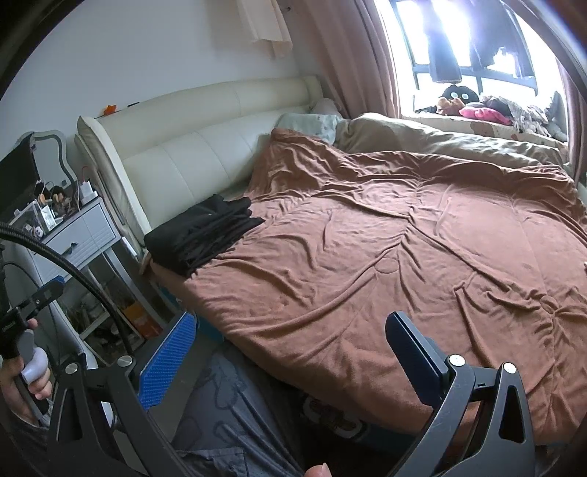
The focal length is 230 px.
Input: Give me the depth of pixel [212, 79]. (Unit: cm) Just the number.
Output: 105.4
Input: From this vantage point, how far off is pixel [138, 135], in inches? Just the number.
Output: 29.6
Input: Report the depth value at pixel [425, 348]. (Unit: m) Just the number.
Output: 0.071
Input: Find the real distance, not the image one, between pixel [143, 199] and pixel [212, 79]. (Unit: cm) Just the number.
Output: 88.6
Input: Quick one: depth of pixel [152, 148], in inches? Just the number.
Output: 32.2
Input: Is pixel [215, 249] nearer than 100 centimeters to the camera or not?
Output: yes
